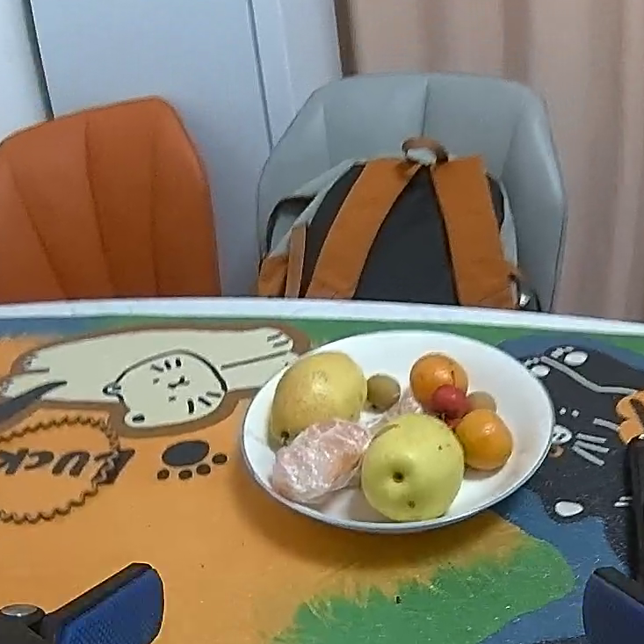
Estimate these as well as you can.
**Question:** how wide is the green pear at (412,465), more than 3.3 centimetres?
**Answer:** yes

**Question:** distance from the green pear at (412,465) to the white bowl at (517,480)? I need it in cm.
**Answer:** roughly 6.5 centimetres

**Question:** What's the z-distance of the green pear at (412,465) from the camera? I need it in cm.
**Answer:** 36.1 centimetres or so.

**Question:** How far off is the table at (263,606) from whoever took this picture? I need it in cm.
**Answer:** I'd estimate 36.8 centimetres.

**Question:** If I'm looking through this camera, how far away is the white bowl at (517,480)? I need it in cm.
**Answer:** It's 37.4 centimetres away.

